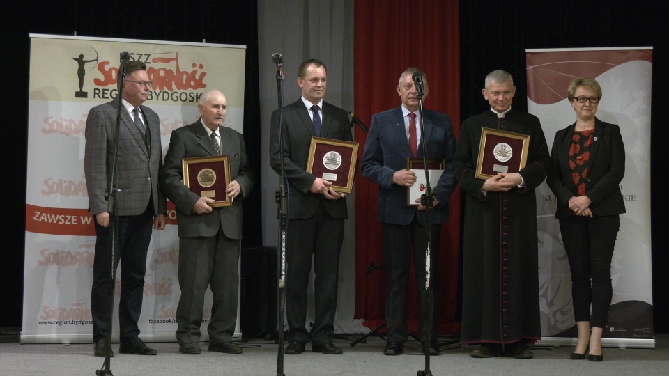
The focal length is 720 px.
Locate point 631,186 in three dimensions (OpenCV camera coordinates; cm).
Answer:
(217, -1, 523)

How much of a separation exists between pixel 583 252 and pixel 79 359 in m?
3.29

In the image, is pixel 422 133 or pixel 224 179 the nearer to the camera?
pixel 422 133

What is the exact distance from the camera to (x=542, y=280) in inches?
209

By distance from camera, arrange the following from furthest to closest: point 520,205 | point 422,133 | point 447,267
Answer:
point 447,267 > point 520,205 > point 422,133

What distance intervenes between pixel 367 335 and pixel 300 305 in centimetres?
69

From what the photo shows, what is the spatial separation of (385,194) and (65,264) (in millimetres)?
2405

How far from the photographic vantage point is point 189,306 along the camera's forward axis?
4.83m

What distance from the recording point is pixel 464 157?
4.73 meters

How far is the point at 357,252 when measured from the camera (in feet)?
19.7

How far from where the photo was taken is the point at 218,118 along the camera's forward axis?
4.98 metres

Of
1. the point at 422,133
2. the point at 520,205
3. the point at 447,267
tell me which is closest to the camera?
the point at 422,133

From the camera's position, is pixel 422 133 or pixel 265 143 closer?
pixel 422 133

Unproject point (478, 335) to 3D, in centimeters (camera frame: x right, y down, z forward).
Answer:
(93, 95, 462)

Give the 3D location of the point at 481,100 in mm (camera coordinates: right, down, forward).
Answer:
(1266, -755, 6188)

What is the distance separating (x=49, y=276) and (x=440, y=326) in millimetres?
3064

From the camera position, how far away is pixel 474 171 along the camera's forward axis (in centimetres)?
465

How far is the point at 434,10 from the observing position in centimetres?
605

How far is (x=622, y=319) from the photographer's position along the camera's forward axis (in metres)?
5.17

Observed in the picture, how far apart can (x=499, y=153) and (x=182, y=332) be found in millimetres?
2399

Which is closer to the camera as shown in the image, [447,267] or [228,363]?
[228,363]

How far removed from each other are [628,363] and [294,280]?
2.19m

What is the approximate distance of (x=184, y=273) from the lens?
16.0ft
